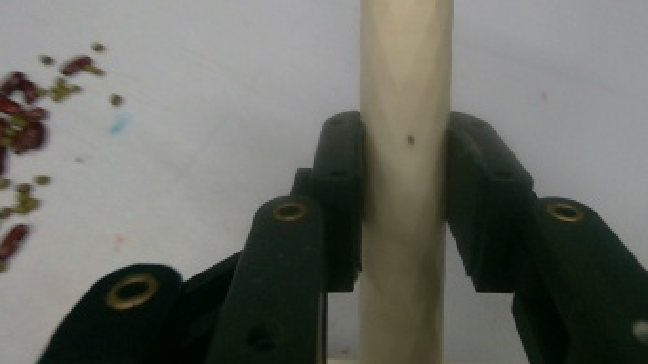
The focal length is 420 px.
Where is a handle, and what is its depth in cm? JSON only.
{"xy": [405, 21], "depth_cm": 8.8}
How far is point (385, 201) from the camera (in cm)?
9.3
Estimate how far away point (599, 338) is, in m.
0.05
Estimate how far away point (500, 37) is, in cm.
22.3
